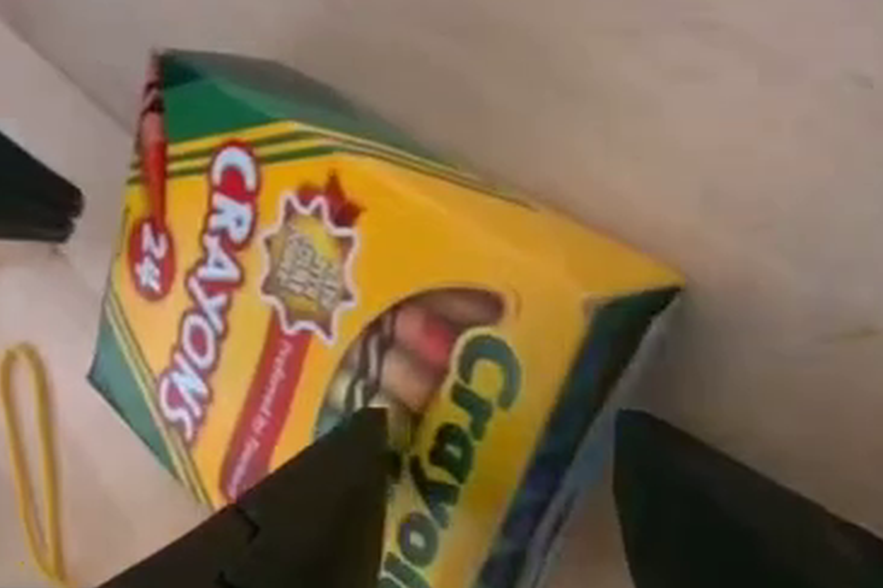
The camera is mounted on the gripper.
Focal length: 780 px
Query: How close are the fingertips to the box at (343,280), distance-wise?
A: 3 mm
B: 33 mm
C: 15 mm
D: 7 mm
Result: B
